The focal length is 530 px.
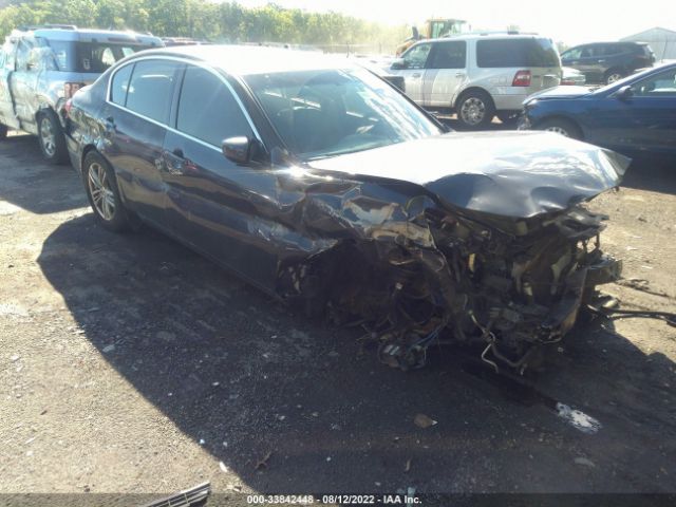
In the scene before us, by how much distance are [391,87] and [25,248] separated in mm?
3801

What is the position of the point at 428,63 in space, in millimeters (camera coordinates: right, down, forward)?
(2050, -4304, 12039)

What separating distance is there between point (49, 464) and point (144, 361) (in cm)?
87

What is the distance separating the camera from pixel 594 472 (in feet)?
8.04

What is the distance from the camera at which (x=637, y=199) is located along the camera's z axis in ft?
21.7

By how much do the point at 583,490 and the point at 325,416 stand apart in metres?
1.26

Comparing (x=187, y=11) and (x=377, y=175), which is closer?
(x=377, y=175)

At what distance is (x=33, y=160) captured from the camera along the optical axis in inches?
348

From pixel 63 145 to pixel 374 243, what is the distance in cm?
689

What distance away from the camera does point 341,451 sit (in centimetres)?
260

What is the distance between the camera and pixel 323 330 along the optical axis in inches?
144

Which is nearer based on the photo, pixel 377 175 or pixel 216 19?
pixel 377 175

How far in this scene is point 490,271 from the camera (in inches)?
114

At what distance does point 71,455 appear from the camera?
262 centimetres

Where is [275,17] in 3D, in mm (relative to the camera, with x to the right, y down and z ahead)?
(-5177, -19447, 43688)

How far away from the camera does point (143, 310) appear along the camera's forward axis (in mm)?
3992

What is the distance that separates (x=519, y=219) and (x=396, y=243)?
25.4 inches

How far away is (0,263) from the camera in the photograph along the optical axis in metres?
4.82

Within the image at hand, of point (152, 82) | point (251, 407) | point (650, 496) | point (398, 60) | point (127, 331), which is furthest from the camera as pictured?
point (398, 60)

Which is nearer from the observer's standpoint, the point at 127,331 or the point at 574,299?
the point at 574,299

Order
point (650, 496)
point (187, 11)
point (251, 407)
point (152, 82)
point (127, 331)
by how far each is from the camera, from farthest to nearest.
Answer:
point (187, 11) → point (152, 82) → point (127, 331) → point (251, 407) → point (650, 496)

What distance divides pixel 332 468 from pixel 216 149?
235 centimetres

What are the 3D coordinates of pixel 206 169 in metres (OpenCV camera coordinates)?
(-0.95, -0.61, 3.83)
